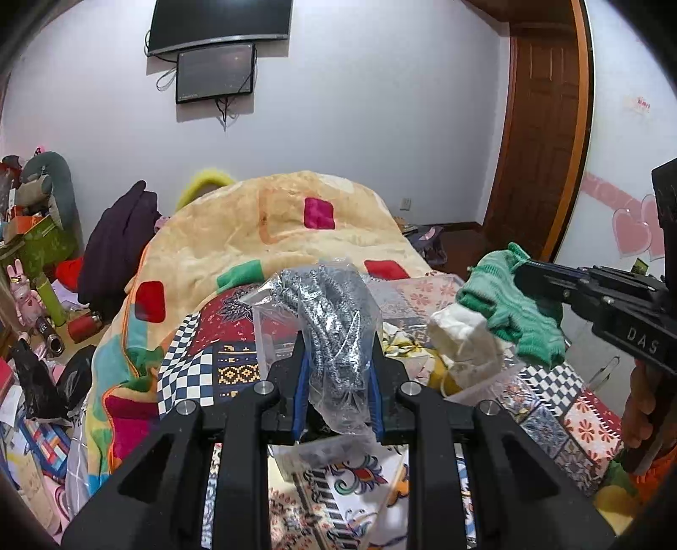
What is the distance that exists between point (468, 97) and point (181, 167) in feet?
6.560

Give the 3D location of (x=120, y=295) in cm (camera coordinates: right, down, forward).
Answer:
(-56.7, 5.7, 49.8)

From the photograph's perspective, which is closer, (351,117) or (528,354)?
(528,354)

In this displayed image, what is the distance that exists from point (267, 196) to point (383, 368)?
617mm

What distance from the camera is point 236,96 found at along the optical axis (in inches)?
40.59

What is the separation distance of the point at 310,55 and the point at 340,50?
0.178 meters

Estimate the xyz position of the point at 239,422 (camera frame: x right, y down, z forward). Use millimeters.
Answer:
(-28, 43, 61)

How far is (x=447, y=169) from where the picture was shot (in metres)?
1.756

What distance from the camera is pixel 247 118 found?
1.127 meters

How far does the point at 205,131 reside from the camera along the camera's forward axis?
1.078 m

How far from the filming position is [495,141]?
1.724 metres

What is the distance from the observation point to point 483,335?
0.685 ft

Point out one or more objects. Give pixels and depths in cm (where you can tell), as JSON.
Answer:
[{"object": "white cloth", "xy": [461, 334], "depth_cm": 21.9}, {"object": "wooden door", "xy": [542, 127]}, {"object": "thick yellow blanket", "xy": [262, 237], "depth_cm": 59.9}, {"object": "dark garment", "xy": [114, 246]}]

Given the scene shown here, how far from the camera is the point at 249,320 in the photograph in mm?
320

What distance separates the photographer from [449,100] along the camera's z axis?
1425mm

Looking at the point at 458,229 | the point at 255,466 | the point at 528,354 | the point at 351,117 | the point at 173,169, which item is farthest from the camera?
the point at 458,229

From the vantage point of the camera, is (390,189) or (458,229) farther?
(458,229)

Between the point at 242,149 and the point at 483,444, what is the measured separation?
57.91 inches
